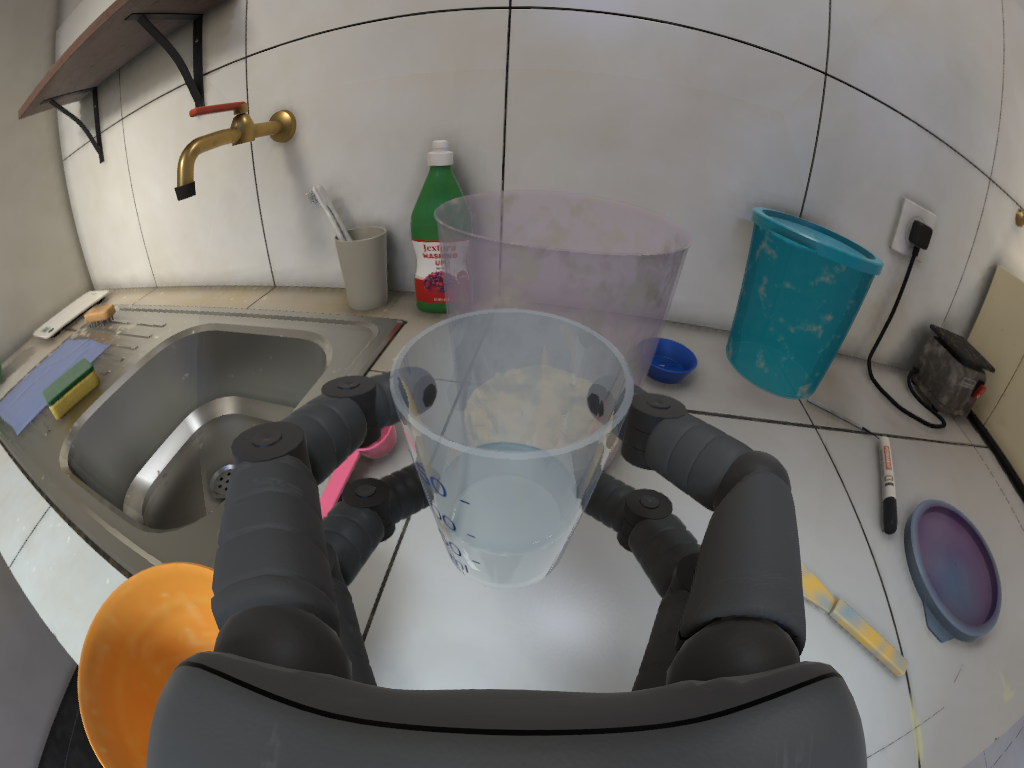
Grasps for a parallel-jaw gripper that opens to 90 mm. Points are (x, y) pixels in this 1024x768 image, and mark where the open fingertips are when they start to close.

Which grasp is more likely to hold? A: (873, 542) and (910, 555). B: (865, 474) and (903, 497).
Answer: B

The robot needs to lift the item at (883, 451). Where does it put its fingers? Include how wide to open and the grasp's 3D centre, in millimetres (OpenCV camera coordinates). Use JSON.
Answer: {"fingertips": [[867, 476], [900, 492]], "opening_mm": 53, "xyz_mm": [396, 107, 286]}

